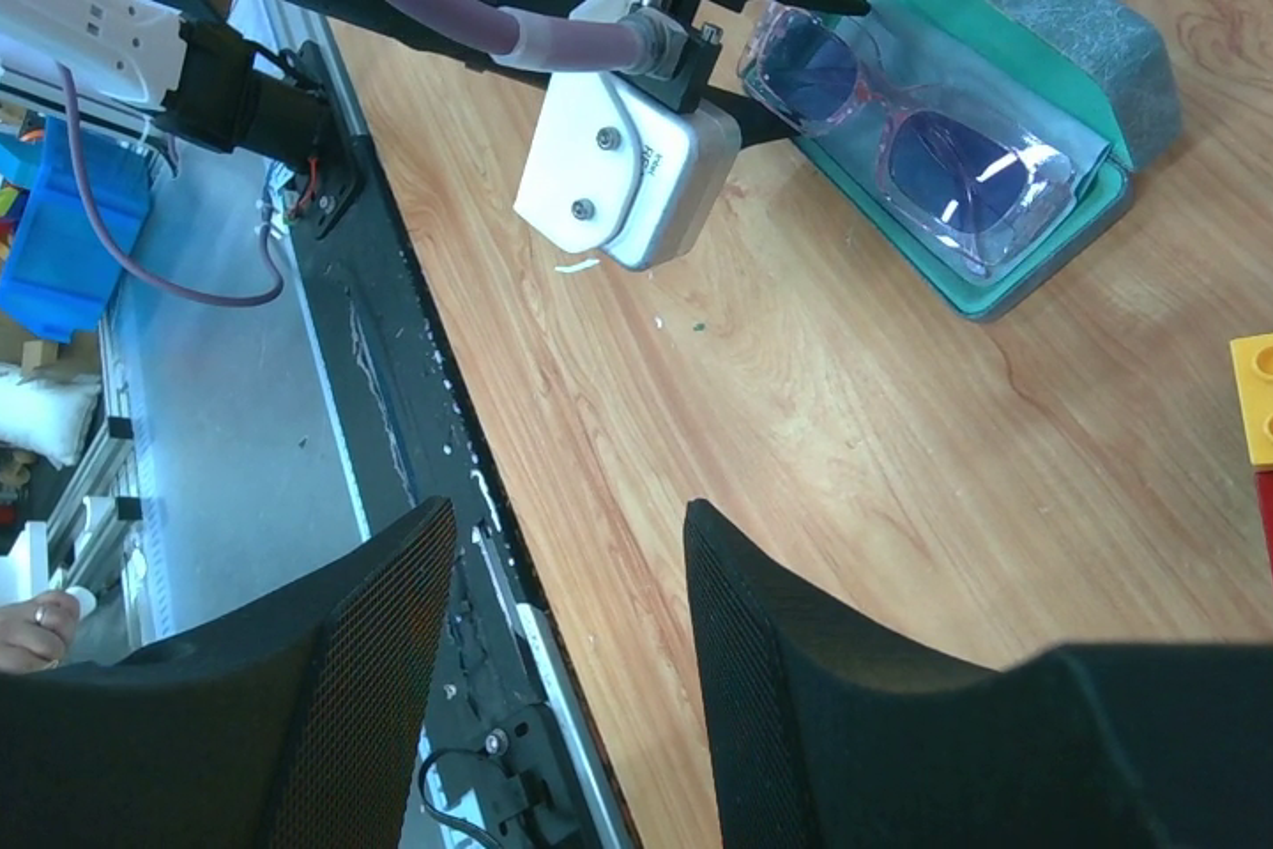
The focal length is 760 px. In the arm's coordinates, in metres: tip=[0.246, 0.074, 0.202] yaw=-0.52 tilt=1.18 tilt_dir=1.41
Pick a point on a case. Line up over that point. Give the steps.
Case: pixel (1079, 48)
Going straight down, the gripper lands at: (899, 539)
Offset right in the picture ≈ 0.084 m
Offset up in the picture ≈ 0.123 m
Picture right, in the arm's axes = (cos(yaw), sin(yaw)) = (cos(-0.52), sin(-0.52)) = (0.868, -0.497)
Picture up, in the arm's axes = (-sin(yaw), cos(yaw)) = (0.497, 0.868)
Move = offset right × picture right + offset up × picture up = 0.084 × (0.868, -0.497) + 0.123 × (0.497, 0.868) = (0.134, 0.065) m
New position = tip + move = (0.246, 0.074) + (0.134, 0.065) = (0.380, 0.139) m
Distance to move = √(0.134² + 0.065²) = 0.149 m
Already lined up (within 0.02 m)? 0.149 ≥ 0.02, so no
